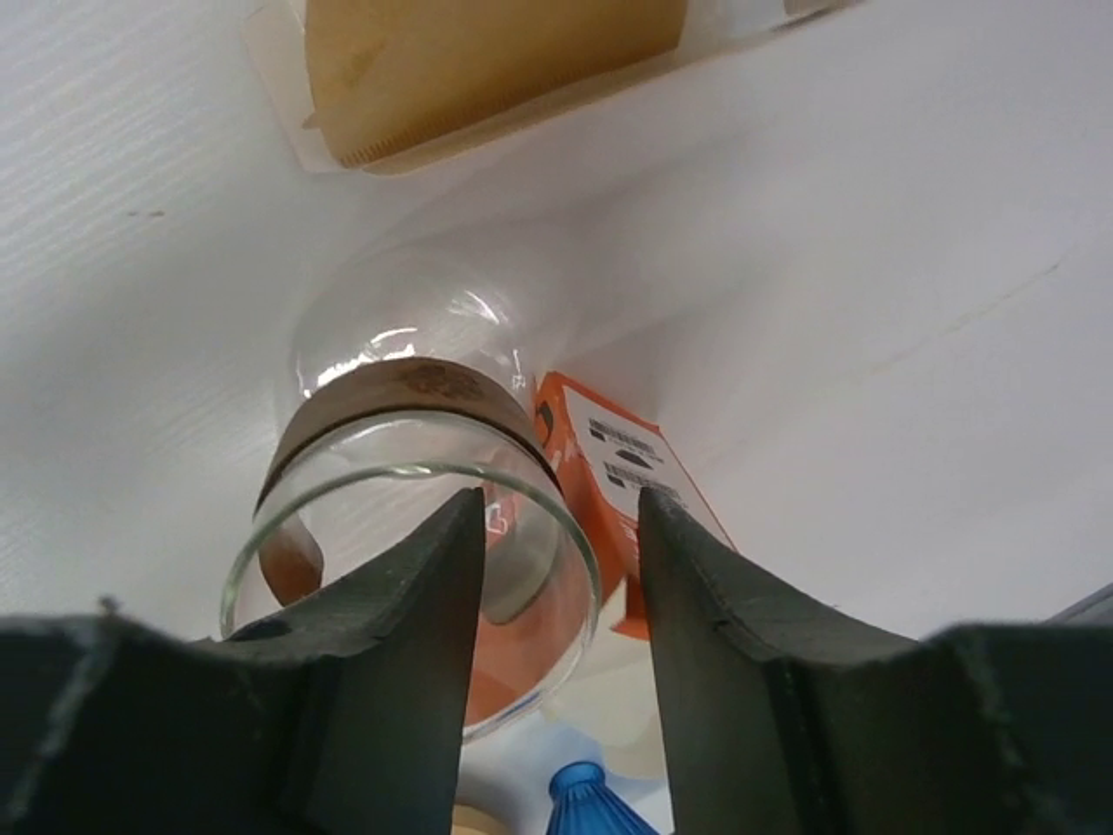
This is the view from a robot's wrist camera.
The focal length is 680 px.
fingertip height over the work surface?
around 11.7 cm
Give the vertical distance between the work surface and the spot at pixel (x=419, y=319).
around 0.0 cm
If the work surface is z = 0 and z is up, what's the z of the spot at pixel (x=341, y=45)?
around 4.9 cm
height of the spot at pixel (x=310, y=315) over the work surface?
around 0.0 cm
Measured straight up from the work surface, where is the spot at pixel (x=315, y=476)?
around 11.0 cm
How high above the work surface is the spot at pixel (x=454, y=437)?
around 10.7 cm
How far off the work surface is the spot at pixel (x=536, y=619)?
around 11.9 cm
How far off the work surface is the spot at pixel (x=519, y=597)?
around 11.4 cm
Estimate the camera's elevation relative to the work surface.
around 24.2 cm
